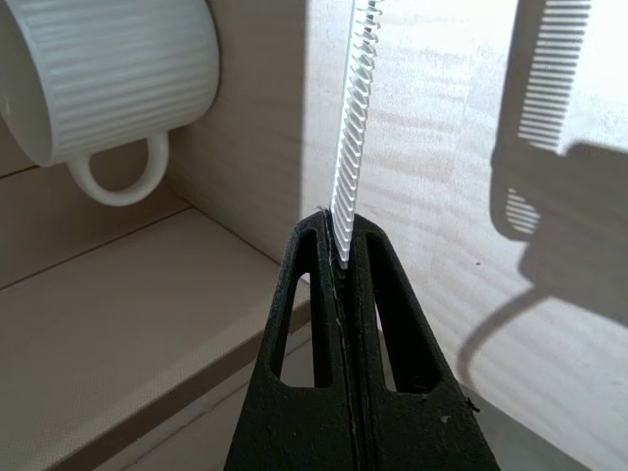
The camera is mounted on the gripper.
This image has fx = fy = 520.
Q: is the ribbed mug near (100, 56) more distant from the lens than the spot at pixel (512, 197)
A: Yes.
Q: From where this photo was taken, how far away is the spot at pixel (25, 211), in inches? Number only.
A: 12.1
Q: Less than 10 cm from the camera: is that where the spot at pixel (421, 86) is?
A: No.
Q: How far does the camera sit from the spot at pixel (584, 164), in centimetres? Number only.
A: 16.8
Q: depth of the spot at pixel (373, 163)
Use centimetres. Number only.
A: 22.9
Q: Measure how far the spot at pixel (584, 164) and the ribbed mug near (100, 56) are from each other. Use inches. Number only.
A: 7.9
